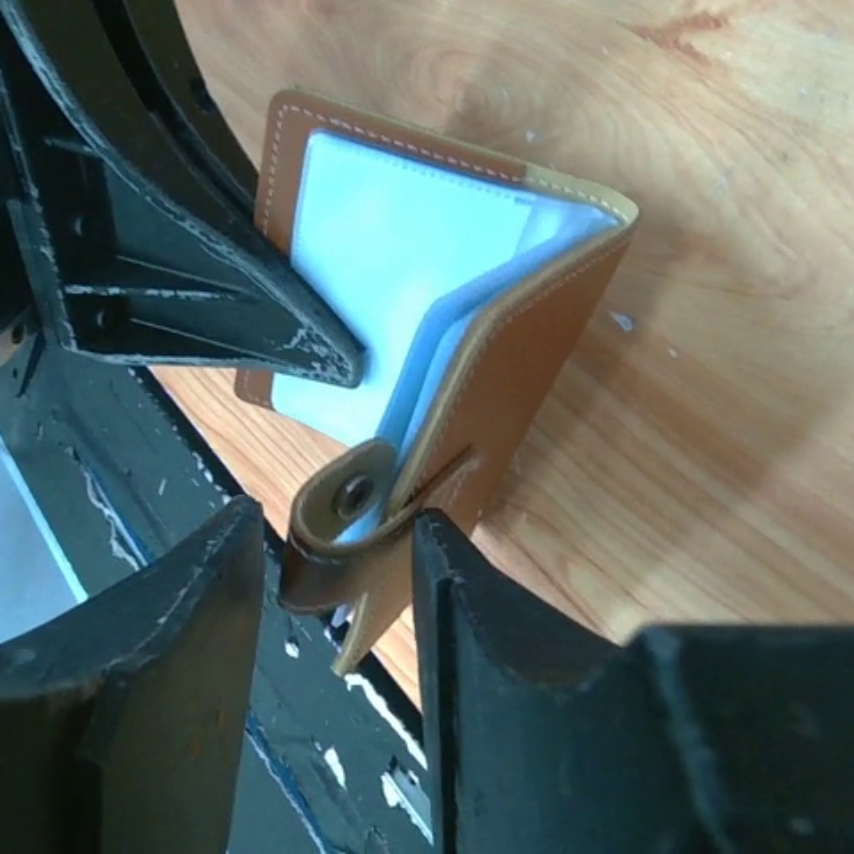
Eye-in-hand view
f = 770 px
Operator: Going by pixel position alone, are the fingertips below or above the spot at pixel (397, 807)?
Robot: In the camera image, the fingertips are above the spot at pixel (397, 807).
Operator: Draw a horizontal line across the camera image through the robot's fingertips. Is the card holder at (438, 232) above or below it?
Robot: The card holder at (438, 232) appears above the robot's fingertips in the camera image.
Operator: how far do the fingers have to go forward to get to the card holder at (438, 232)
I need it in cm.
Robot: 6.2 centimetres along the approach axis.
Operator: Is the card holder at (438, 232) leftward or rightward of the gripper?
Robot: Right, as far as I can tell.
